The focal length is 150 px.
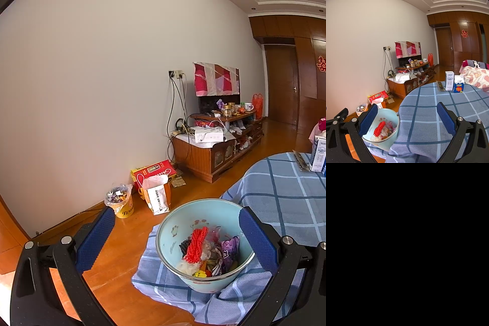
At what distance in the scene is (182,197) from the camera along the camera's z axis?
51.49 inches

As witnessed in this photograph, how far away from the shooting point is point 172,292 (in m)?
0.345

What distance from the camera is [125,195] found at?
3.791 feet

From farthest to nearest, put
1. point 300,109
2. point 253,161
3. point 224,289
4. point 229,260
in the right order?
point 300,109, point 253,161, point 229,260, point 224,289

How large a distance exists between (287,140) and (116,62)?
2.837m

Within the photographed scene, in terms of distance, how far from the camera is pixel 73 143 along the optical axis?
1042 millimetres

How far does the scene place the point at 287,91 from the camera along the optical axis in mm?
2528

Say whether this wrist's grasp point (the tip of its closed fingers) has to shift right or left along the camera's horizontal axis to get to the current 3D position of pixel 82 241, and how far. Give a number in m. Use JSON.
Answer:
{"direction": "left", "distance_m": 0.058}

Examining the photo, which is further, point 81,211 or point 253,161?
point 253,161

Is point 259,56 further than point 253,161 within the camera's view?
Yes

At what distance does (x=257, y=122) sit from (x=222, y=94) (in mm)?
649

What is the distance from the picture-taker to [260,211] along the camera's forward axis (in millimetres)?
292

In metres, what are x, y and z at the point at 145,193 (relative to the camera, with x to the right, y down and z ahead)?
(-0.128, 0.222, 1.108)

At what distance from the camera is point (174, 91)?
4.773 feet

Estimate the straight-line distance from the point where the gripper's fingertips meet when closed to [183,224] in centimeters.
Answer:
29.7

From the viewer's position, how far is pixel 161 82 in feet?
4.386

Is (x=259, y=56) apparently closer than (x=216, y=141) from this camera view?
No

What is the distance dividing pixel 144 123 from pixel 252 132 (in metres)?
1.420

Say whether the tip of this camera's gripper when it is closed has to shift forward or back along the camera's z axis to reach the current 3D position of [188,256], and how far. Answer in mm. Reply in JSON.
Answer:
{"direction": "forward", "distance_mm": 197}

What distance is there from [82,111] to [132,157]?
611 millimetres

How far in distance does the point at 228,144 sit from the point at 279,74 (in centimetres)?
316.6

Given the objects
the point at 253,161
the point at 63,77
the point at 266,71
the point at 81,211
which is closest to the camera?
the point at 63,77

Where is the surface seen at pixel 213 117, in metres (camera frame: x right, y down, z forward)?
(0.497, -0.448, 1.427)

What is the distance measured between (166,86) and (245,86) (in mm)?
1845

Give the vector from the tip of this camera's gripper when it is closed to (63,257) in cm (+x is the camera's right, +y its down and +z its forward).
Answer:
(-6.2, 0.9, -7.5)

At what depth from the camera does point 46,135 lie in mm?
889

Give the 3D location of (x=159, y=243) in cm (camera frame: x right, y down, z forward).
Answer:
(-0.9, 17.2, 30.3)
